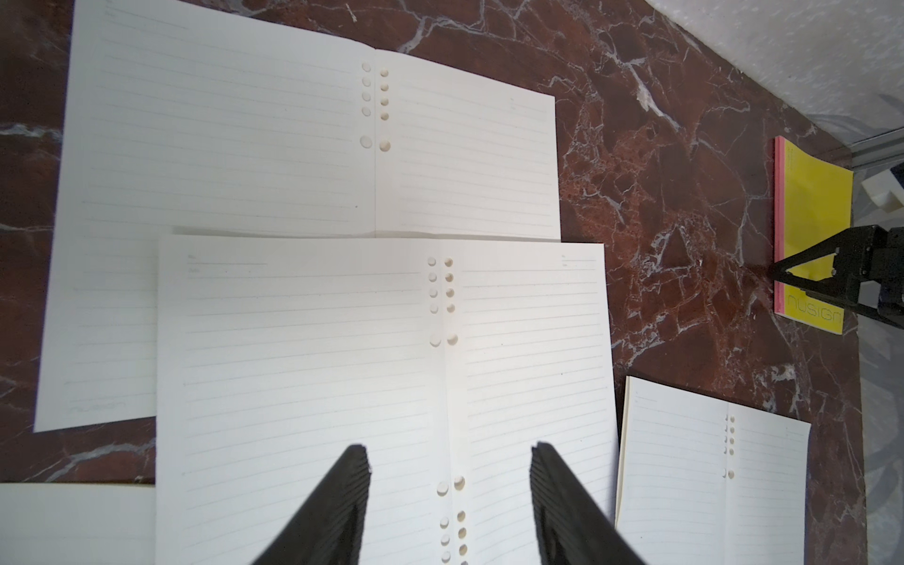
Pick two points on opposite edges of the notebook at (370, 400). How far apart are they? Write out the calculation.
Actual size ≈ 30.4 cm
Endpoints: (157, 400), (613, 400)
Apparent size = 613 - 157 = 456 px
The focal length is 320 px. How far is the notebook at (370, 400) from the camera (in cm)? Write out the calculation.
Depth = focal length × actual size / apparent size = 320 × 30.4 / 456 = 21.3 cm
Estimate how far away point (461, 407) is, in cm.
21.4
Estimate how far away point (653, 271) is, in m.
0.299
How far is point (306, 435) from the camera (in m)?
0.180
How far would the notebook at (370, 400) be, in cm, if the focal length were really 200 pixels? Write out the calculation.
Depth = focal length × actual size / apparent size = 200 × 30.4 / 456 = 13.3 cm
